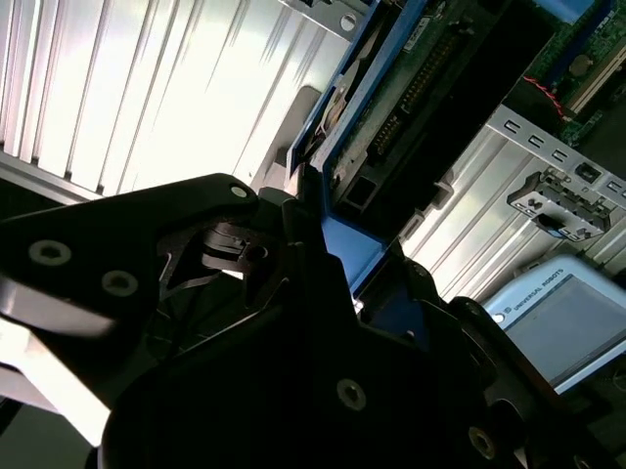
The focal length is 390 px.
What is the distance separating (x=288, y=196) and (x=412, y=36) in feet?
0.221

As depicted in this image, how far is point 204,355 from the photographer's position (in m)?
0.069

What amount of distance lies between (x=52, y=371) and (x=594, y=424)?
8.472 ft

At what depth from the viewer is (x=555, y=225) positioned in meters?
0.346

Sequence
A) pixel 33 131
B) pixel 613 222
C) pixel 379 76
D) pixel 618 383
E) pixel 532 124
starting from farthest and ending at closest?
pixel 618 383 > pixel 613 222 > pixel 33 131 > pixel 532 124 > pixel 379 76

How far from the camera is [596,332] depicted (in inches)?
21.80

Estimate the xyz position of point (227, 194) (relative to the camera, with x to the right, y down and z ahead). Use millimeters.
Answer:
(-23, -10, 105)

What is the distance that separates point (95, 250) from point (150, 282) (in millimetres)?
12

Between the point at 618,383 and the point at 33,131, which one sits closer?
the point at 33,131

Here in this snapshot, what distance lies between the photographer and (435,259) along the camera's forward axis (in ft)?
1.732

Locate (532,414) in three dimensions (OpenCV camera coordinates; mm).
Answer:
(55, 46, 96)

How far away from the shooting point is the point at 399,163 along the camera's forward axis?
0.125m

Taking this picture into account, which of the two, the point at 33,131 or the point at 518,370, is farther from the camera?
the point at 33,131

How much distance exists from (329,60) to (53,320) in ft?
1.293

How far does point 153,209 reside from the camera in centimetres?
8.8

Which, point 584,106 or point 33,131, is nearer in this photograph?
point 584,106

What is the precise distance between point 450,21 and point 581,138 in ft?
1.326

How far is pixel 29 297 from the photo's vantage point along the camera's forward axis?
6.2 cm

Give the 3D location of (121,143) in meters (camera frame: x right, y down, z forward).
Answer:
(-0.223, -0.105, 0.451)

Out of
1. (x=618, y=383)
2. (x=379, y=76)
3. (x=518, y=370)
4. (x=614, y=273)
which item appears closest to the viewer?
(x=518, y=370)

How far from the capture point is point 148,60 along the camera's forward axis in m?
0.405

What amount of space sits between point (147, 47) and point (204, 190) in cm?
37.5

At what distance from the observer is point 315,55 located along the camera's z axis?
39.9 cm
